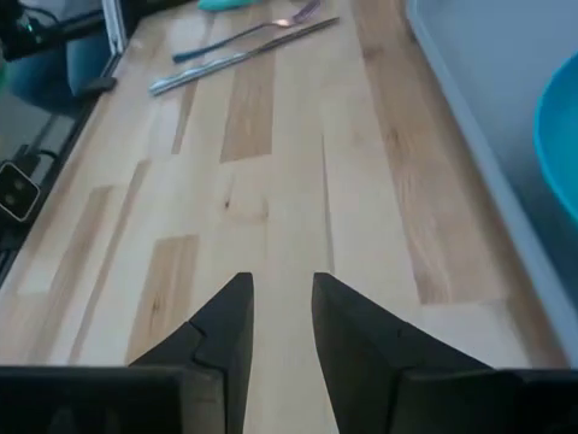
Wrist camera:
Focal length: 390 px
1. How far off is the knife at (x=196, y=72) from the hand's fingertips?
It measures 389 mm.
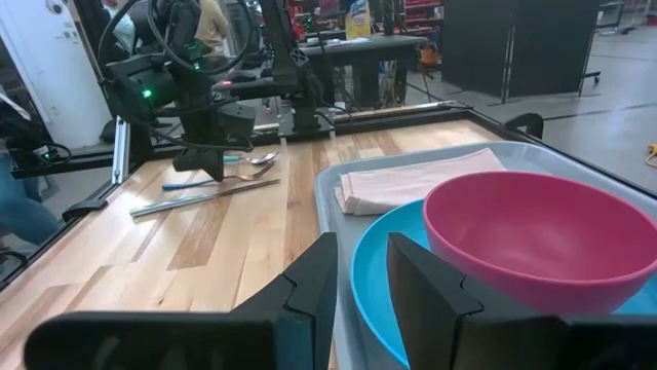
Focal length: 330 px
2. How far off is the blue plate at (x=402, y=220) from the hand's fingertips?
It measures 261 mm.
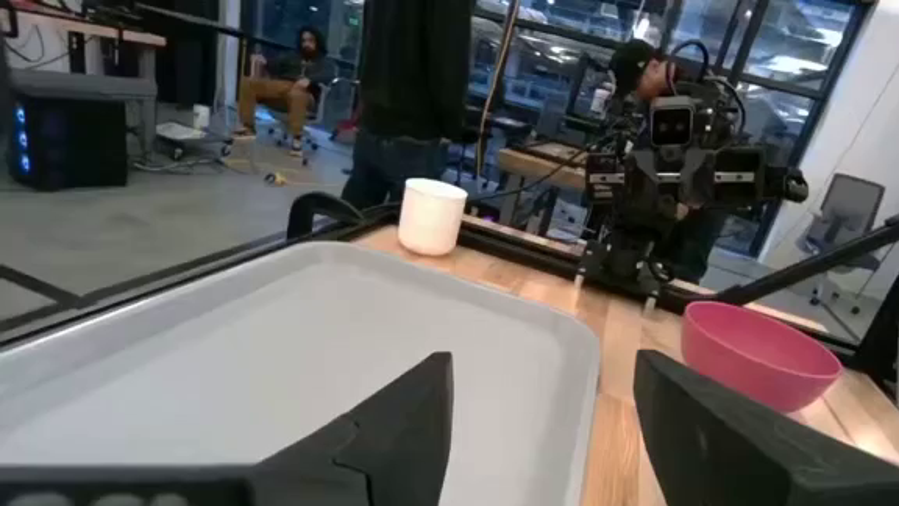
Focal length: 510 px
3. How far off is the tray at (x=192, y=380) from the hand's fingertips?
It measures 333 mm.
